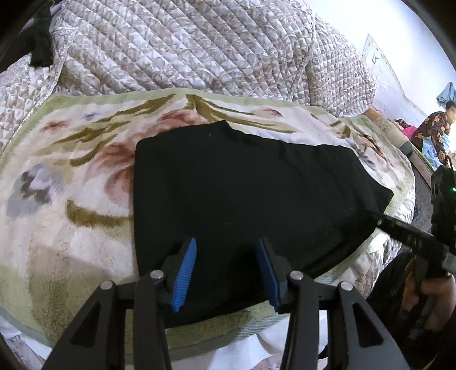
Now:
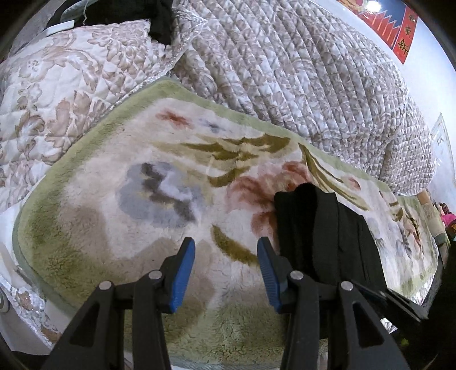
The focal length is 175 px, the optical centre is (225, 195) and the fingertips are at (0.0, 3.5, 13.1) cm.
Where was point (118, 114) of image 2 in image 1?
[11, 144]
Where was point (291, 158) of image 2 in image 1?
[171, 109]
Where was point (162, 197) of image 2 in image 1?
[29, 193]
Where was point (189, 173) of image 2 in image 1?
[54, 164]
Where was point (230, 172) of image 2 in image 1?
[96, 147]
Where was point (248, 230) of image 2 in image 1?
[100, 192]
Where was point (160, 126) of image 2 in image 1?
[41, 137]
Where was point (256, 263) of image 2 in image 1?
[100, 224]
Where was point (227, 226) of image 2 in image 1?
[80, 196]
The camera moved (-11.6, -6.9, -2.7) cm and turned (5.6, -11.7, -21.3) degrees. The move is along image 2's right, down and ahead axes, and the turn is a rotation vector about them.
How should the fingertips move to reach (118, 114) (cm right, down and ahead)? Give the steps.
In image 1: (11, 144)
Lens distortion: too large to triangulate
Depth by eye ≈ 21.3 cm
Right of the camera ≈ -16.5 cm
Down from the camera ≈ -12.5 cm
Offset = (right, down, depth) - fingertips = (-16.5, -12.5, 21.3) - (0.0, 3.5, 13.1) = (-16.5, -16.0, 8.2) cm
Between the fingers? no
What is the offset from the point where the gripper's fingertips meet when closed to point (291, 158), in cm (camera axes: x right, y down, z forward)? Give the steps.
In image 1: (171, 109)
Lens distortion: too large to triangulate
Depth by eye ≈ 33.2 cm
Right of the camera ≈ 13.5 cm
Down from the camera ≈ -7.4 cm
Offset = (right, down, depth) - fingertips = (13.5, -7.4, 33.2) - (0.0, 3.5, 13.1) = (13.5, -10.9, 20.1) cm
Between the fingers? no
